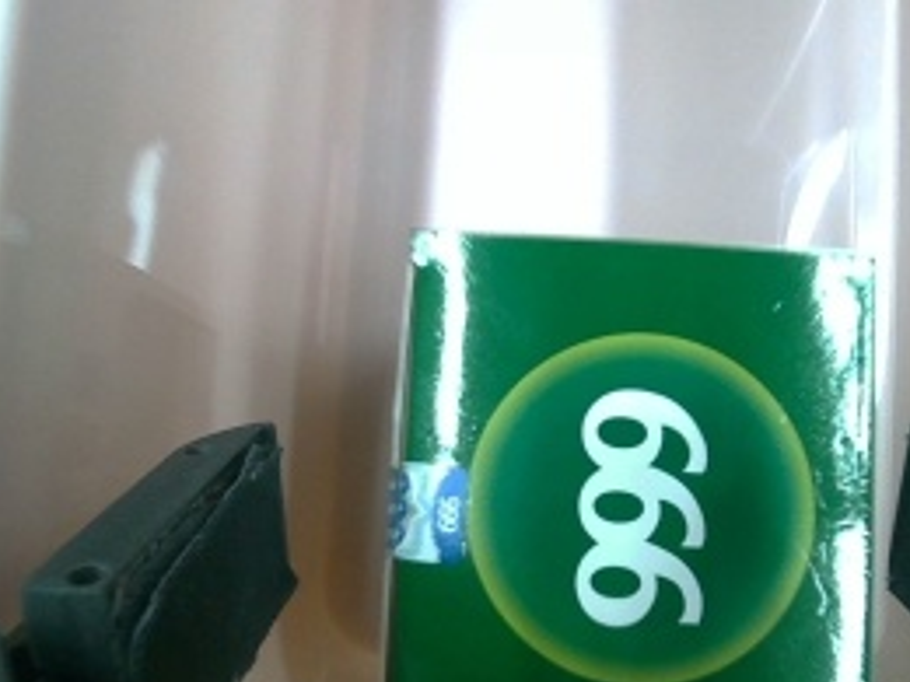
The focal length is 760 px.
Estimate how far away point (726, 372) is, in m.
0.119
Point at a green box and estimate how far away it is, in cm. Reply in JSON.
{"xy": [705, 603], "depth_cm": 11.6}
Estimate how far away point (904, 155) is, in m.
0.197
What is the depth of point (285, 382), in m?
0.191
